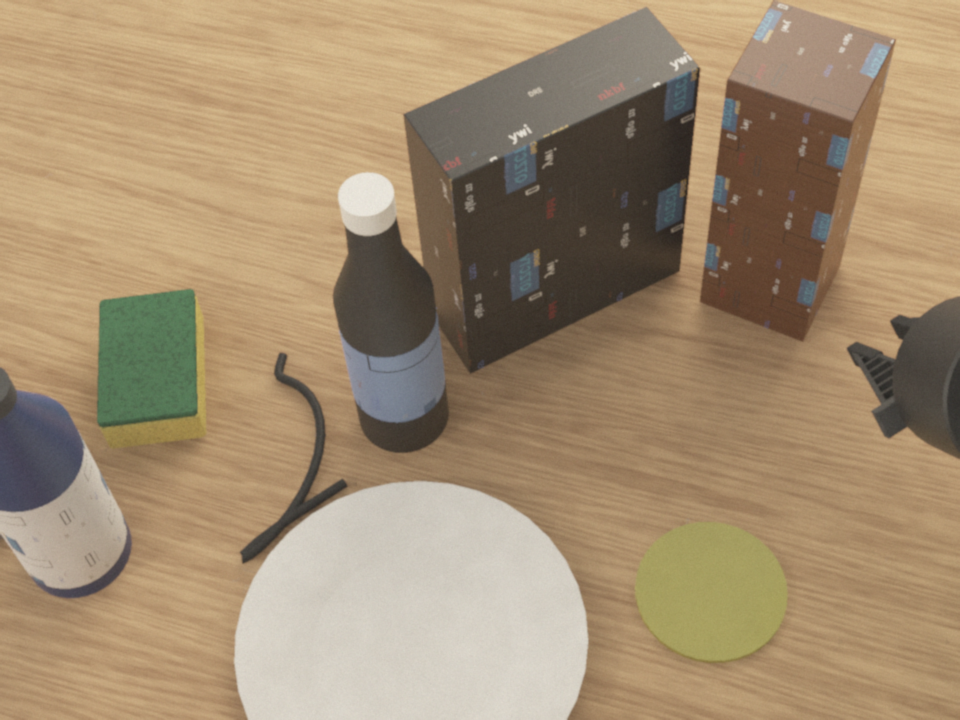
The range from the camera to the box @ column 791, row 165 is 91cm.
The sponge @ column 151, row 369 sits 102cm from the camera.
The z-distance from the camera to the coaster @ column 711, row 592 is 95cm.
